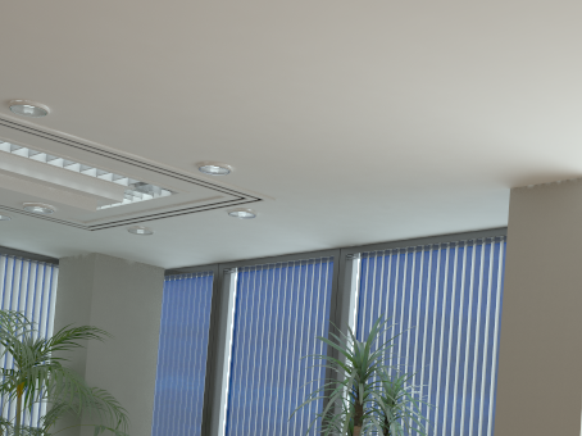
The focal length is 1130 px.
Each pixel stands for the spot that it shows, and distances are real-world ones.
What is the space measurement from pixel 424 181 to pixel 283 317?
2934 mm

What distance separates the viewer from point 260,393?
9870 millimetres

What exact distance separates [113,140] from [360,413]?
252 cm

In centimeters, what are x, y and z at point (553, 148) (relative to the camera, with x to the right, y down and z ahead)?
(143, -37, 632)

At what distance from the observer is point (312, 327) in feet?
31.5

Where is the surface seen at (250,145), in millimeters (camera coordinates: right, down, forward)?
(-234, -408, 6718)

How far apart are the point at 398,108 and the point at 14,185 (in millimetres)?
2840

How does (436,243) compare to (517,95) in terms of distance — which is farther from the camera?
(436,243)

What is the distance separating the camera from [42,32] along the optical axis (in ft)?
17.3

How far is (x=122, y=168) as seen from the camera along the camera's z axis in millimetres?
7438

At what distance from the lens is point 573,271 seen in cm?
671

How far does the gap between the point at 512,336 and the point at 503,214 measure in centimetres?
120

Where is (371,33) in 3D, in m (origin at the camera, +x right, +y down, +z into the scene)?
(0.34, -0.76, 4.99)

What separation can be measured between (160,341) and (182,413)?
0.83 meters

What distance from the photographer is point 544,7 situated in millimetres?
4598

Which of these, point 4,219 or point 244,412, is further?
point 244,412

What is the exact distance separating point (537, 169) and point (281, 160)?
152 centimetres

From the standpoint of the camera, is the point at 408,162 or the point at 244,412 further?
the point at 244,412

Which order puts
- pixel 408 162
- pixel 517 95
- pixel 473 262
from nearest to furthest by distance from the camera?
pixel 517 95, pixel 408 162, pixel 473 262

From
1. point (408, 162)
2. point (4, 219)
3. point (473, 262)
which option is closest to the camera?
point (408, 162)

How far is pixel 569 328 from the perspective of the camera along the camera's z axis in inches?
261

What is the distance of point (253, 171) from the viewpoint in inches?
286

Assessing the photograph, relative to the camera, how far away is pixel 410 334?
28.9ft
